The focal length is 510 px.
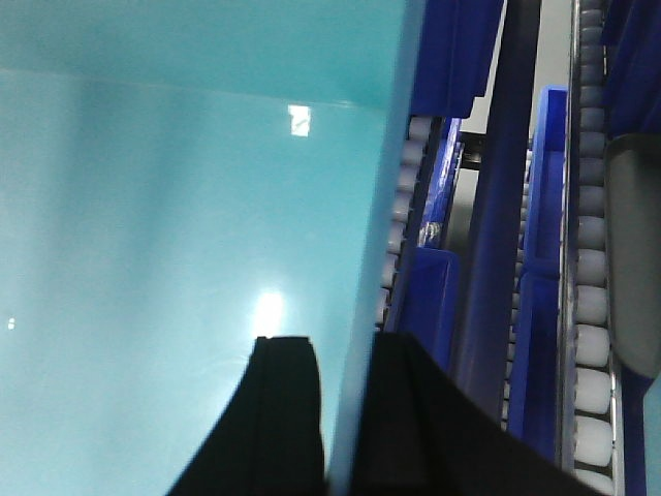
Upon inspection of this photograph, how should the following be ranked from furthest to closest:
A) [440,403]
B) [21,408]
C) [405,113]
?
[21,408] → [405,113] → [440,403]

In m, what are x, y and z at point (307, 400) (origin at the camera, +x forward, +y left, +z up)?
(0.091, 0.004, -0.030)

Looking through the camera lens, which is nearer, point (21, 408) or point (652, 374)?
point (21, 408)

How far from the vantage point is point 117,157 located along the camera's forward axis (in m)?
0.224

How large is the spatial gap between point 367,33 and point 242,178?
0.281 ft

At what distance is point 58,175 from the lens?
223 mm

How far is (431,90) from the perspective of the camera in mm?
513

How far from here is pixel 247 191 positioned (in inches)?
8.40

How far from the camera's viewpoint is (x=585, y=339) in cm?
39.9

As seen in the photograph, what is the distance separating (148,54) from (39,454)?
0.178 m

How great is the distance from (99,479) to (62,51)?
18.4 centimetres

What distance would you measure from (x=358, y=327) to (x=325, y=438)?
0.140 metres

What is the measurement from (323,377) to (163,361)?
0.219 feet

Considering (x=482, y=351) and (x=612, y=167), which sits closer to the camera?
(x=482, y=351)

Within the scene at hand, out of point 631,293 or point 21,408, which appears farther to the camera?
point 631,293

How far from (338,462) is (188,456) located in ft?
0.475

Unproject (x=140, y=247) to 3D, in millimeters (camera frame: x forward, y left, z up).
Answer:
(212, 78, -7)

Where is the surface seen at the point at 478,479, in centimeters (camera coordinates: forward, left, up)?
(6.7, -1.9, -3.2)

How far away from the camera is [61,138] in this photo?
22.9cm

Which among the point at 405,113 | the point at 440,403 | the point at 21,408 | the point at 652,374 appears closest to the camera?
the point at 440,403

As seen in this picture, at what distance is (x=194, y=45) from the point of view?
24.8cm

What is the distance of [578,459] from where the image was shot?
34.4 cm

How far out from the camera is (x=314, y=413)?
3.50 inches
